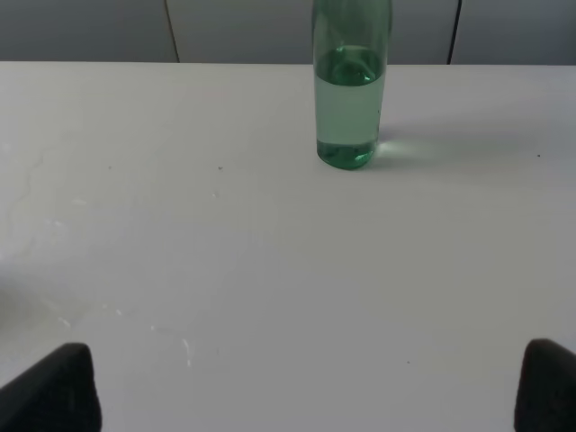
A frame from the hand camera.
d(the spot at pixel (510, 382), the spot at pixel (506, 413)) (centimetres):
2.2
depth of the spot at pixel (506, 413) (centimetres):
34.3
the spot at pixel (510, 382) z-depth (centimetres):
35.7
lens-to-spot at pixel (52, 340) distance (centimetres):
38.6
